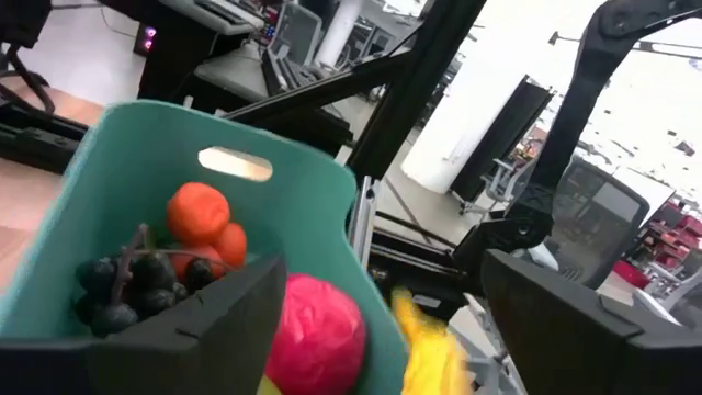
end effector to the basket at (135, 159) axial: 145mm.
side shift to align with the basket: 164mm to the left.
